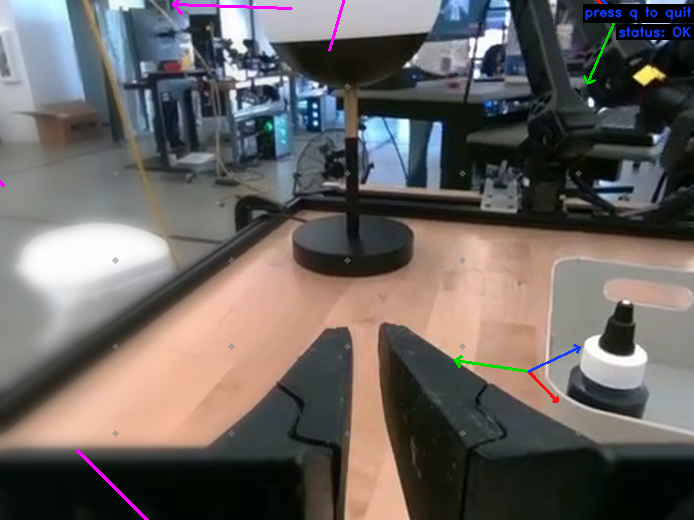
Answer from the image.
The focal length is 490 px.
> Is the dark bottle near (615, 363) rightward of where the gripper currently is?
yes
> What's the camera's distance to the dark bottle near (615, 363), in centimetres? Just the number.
24.5
